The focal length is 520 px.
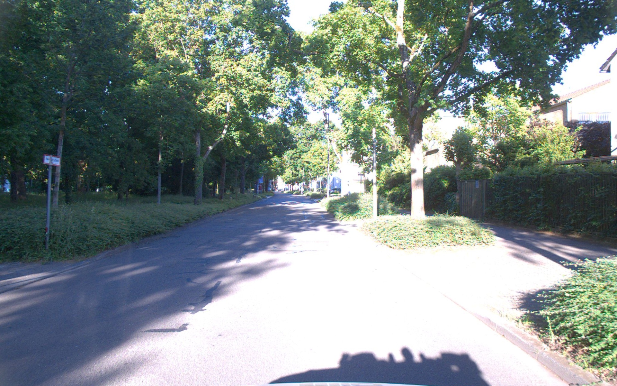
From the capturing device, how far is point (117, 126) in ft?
88.1

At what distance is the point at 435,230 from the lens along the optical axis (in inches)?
519

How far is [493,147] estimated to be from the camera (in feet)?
89.6

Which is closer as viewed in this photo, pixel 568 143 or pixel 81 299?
pixel 81 299

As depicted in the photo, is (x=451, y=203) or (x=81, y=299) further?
(x=451, y=203)

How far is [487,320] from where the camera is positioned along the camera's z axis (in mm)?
6276

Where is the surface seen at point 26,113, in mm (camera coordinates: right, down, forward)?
(-8873, -2250, 16040)

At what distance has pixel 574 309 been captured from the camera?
4814 mm

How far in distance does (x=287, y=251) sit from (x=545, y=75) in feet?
24.9

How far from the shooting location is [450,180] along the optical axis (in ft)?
88.9

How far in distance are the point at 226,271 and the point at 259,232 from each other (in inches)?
341

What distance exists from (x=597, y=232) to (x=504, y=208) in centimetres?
613

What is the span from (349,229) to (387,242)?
22.1ft

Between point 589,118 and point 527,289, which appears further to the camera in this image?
point 589,118

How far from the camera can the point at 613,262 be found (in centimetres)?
509

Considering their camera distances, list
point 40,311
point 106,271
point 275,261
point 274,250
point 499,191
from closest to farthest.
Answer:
point 40,311, point 106,271, point 275,261, point 274,250, point 499,191

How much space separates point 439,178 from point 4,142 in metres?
19.6

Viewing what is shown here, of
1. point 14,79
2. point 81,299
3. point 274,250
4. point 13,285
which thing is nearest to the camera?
point 81,299

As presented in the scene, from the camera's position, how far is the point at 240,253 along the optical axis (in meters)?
12.8

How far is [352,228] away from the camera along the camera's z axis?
20.9 m

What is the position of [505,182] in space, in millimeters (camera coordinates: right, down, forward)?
(7240, -268, 19588)

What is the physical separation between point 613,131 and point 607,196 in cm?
1008

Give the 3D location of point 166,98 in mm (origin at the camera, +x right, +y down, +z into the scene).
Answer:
(-6432, -3805, 22643)
